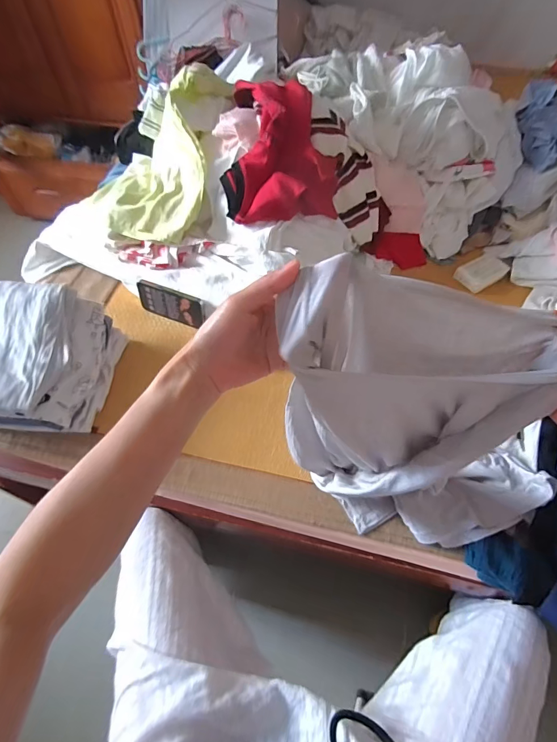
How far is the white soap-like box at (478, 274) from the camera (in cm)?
83.1
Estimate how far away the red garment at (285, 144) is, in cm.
72.7
